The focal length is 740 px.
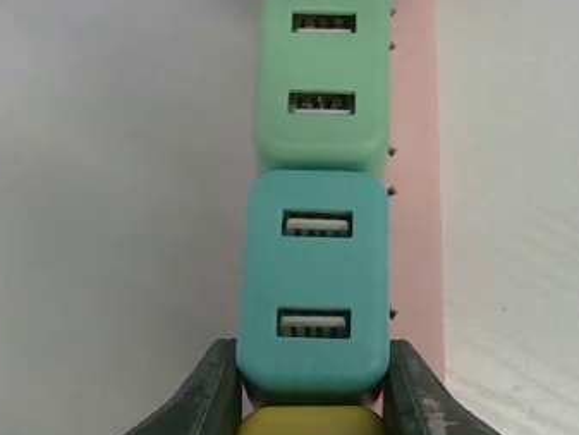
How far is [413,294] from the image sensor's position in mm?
201

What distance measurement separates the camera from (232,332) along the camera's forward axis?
0.20 metres

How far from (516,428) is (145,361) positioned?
3.88 inches

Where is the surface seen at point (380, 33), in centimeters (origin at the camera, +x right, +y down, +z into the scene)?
(1.8, -3.5, 14.4)

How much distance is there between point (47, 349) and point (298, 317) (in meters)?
0.10

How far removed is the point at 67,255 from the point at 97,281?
12 mm

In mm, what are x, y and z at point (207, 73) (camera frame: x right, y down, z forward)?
(-25, -43, 230)

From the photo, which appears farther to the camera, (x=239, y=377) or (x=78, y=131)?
(x=78, y=131)

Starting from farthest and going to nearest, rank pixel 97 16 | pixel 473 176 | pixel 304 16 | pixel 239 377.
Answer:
1. pixel 97 16
2. pixel 473 176
3. pixel 304 16
4. pixel 239 377

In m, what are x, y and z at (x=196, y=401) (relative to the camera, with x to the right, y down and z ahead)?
(-0.014, 0.027, 0.108)

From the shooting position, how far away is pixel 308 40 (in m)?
0.14

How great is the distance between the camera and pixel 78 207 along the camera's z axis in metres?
0.21

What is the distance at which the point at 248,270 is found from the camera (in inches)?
5.00

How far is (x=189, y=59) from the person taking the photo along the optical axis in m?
0.23

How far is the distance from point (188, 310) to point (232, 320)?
0.041 feet

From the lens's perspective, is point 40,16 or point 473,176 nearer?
point 473,176

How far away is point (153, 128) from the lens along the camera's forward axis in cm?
22.3

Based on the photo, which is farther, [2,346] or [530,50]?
[530,50]

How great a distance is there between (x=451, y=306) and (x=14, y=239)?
0.401 feet

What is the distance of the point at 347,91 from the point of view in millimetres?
140

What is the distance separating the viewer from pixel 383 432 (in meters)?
0.12

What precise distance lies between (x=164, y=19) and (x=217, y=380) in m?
0.15

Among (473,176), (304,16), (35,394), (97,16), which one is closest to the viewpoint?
(304,16)
